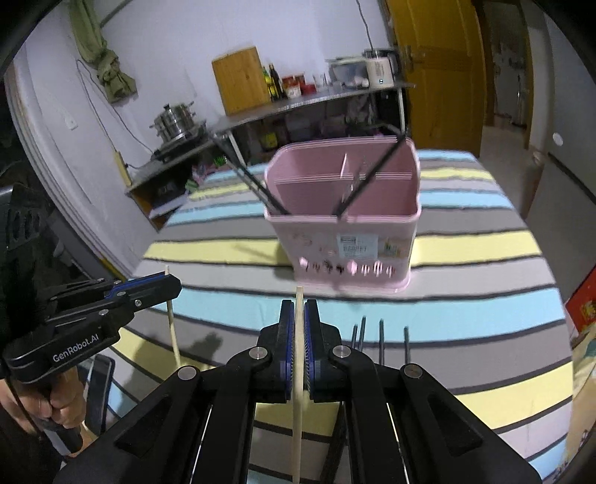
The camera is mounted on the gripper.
A string stretched from the point at (386, 349) to the point at (264, 120) would measure 1.516 meters.
In this photo, of the point at (303, 267) and the point at (411, 178), the more distant one is the point at (303, 267).
The range from the camera to the point at (284, 155) is 0.252 meters.
Measured from the camera, the point at (391, 82) is 0.955 meters away.
The camera sees the point at (386, 349) at a depth of 0.204 meters.
The depth of the point at (264, 120) is 1.340 meters.
